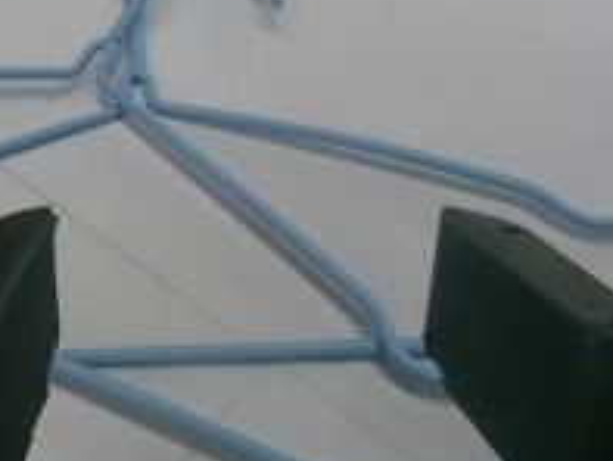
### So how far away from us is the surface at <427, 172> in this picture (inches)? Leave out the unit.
9

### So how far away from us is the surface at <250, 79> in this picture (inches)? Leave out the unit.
10

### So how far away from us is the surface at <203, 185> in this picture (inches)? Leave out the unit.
9

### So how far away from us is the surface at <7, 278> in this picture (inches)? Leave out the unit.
3

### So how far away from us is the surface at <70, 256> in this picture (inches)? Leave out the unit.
8

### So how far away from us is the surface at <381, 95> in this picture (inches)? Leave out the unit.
10

